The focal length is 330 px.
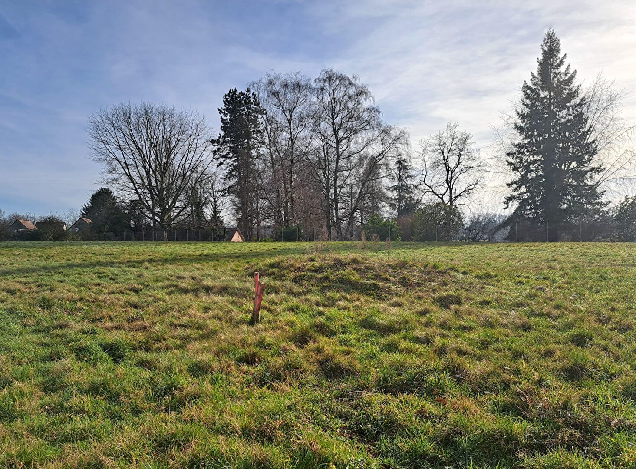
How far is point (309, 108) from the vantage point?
30094 mm

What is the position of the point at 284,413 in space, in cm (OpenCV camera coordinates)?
(-26, 138, 255)

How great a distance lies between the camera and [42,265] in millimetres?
10383

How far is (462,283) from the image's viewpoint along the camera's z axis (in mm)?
7406

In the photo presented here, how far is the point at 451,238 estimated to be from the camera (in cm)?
2578

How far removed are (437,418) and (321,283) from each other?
17.4 ft

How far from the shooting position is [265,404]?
8.84 feet

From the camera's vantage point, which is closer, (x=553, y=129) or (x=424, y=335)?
(x=424, y=335)

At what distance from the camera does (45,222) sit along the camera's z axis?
30641 mm

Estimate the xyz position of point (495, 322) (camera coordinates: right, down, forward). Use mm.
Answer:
(2548, 1265, 4781)

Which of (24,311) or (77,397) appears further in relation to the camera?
(24,311)

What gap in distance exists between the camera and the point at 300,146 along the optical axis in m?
30.6

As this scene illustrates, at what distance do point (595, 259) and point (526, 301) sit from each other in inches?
279

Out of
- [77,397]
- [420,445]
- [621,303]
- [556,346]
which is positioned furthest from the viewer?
[621,303]

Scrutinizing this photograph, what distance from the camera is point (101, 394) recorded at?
9.72 ft

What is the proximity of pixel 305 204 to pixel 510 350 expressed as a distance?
2829cm

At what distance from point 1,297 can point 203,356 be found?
573 cm

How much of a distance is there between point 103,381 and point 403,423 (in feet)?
9.00

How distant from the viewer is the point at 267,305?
6145mm

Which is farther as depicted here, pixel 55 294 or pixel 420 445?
pixel 55 294

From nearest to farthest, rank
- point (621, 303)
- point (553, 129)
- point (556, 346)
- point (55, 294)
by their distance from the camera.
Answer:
point (556, 346) → point (621, 303) → point (55, 294) → point (553, 129)

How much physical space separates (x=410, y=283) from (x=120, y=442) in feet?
20.4

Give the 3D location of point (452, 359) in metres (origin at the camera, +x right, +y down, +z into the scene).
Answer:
(1.42, 1.31, 3.50)
